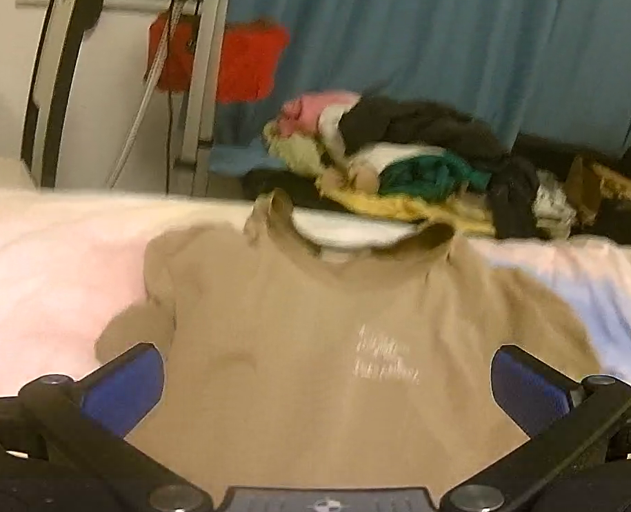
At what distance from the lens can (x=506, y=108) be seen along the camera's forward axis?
5.669ft

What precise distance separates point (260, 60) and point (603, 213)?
98.4 centimetres

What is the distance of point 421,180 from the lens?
128.0 cm

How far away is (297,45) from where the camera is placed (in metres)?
1.527

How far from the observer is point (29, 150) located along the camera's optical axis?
4.223ft

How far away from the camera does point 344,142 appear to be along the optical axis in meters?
1.309

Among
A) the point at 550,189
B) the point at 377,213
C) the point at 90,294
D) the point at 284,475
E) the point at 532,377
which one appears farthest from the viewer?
the point at 550,189

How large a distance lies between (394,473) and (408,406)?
0.073m

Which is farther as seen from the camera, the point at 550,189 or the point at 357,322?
the point at 550,189

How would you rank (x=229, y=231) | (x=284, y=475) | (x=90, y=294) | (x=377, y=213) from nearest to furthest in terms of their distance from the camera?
(x=284, y=475) < (x=90, y=294) < (x=229, y=231) < (x=377, y=213)

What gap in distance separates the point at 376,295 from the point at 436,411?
0.524ft

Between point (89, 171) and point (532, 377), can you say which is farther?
point (89, 171)

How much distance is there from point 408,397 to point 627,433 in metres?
0.339

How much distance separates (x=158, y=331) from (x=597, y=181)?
144.5 cm

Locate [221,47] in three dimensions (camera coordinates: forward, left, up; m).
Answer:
(1.166, 0.229, 0.498)

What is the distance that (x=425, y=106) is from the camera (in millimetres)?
1304

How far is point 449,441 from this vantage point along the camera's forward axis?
0.371 meters

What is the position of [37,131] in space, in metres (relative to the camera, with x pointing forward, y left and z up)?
(1.151, 0.707, 0.304)

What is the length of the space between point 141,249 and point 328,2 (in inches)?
49.23

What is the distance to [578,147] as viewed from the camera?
1.822 m

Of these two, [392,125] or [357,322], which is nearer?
[357,322]

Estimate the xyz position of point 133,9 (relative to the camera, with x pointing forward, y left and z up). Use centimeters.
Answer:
(145.7, 59.2, 77.9)

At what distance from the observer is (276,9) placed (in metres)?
1.438
